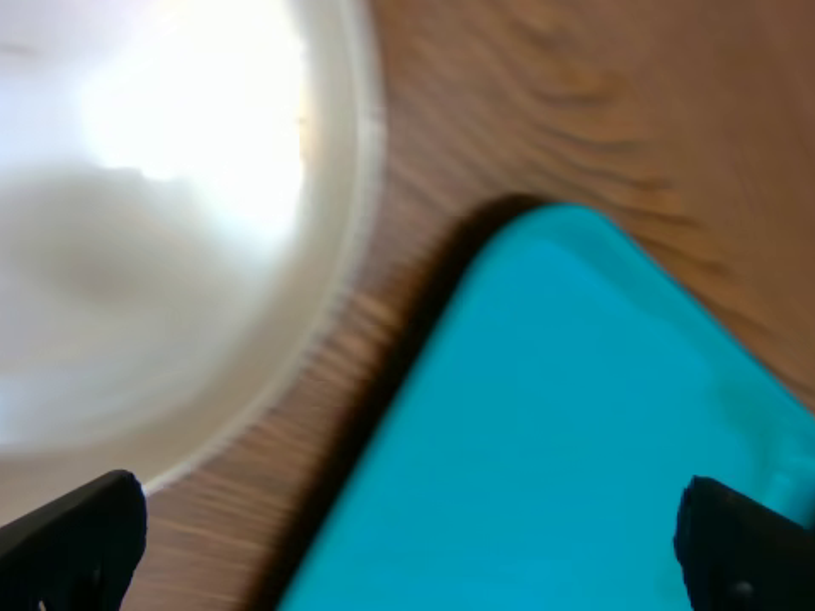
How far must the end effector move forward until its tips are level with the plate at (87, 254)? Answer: Still 2.5 inches.
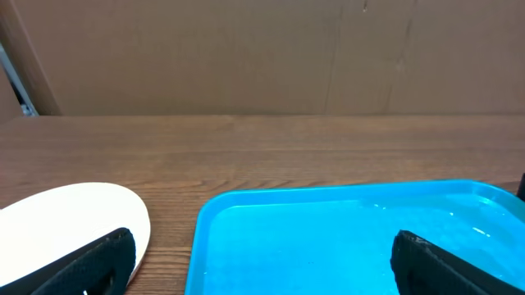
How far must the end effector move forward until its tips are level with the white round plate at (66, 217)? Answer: Still 6.9 inches.
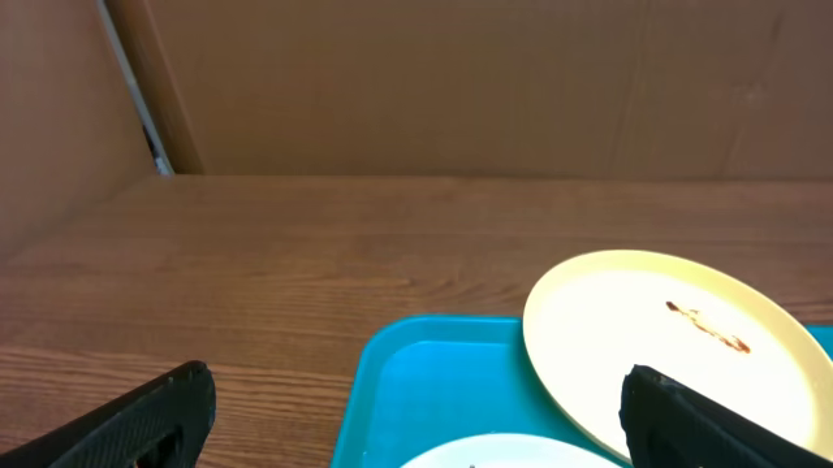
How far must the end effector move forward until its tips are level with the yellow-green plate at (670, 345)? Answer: Still 6.4 inches.
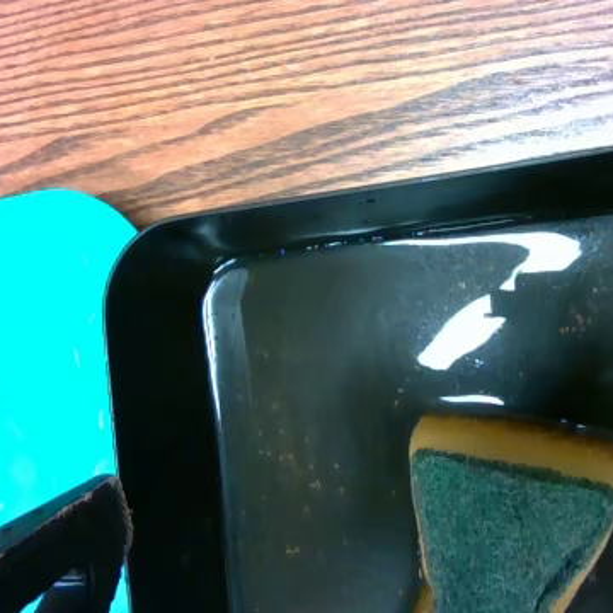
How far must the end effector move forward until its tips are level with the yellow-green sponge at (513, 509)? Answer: Still 1.2 inches.
